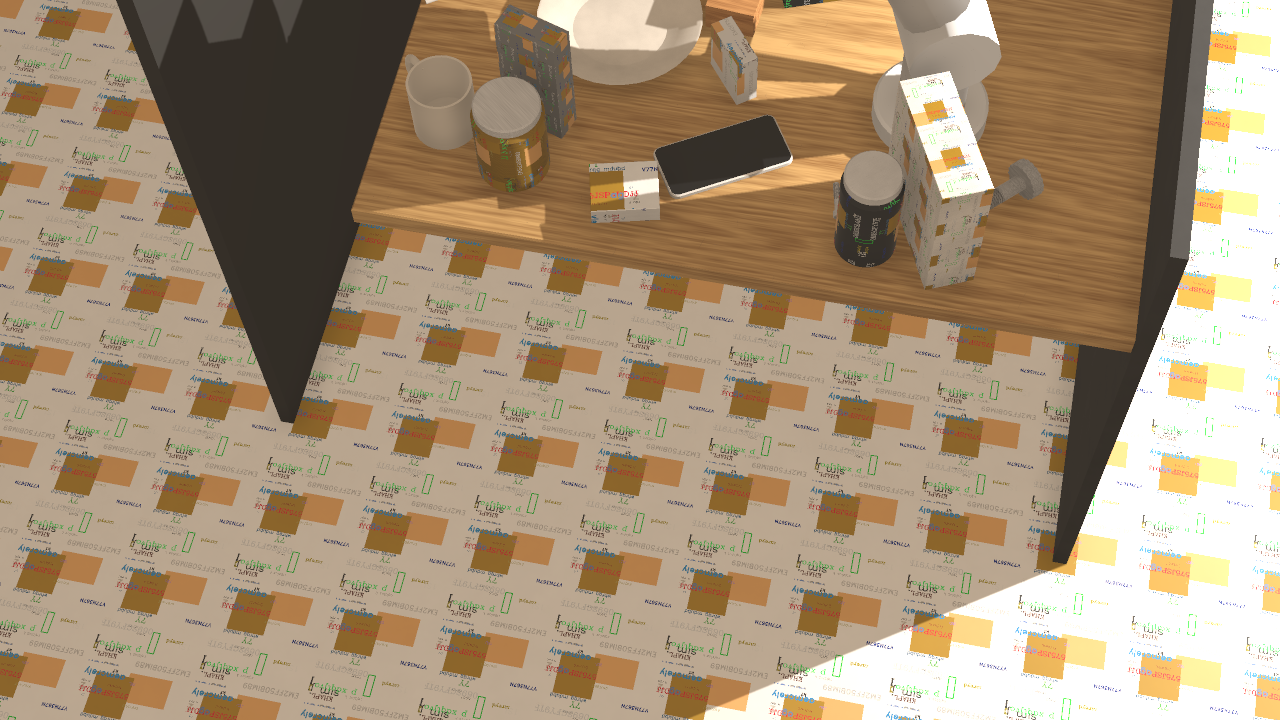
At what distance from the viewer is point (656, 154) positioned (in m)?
2.48

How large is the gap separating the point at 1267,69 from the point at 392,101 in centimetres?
153.1

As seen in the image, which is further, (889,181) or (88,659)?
(88,659)

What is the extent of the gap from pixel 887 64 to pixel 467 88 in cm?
52.6

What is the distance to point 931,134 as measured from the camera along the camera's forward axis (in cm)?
225.5

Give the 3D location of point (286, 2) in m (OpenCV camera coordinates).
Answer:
(-0.462, -0.467, 2.652)

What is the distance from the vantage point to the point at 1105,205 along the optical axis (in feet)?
7.98

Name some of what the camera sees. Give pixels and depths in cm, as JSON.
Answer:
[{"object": "mug", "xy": [440, 100], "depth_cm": 252.8}, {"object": "box", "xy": [539, 63], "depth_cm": 238.3}]

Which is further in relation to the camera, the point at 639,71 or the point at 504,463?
the point at 504,463

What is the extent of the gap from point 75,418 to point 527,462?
0.68m

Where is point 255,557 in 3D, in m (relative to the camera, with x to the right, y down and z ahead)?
(-0.552, 0.284, 2.912)

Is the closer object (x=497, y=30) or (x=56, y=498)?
(x=497, y=30)

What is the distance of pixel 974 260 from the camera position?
7.700 feet

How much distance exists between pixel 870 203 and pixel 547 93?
16.69 inches

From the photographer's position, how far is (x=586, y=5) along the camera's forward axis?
259.5cm

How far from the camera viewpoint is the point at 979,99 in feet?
8.11

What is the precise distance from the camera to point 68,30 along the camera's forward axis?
338.5 centimetres

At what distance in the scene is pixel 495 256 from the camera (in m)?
3.15
